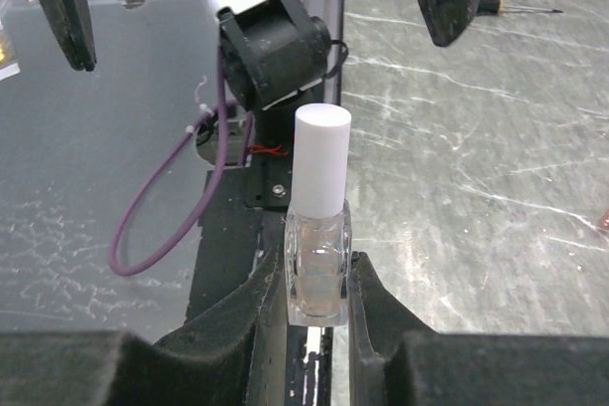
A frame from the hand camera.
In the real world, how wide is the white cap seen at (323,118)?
Best guess: 0.6 in.

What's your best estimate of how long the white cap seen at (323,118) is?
Probably 1.3 in.

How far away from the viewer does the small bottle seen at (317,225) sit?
The small bottle seen at (317,225) sits about 4.9 in away.

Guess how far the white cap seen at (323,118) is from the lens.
About 4.4 in.

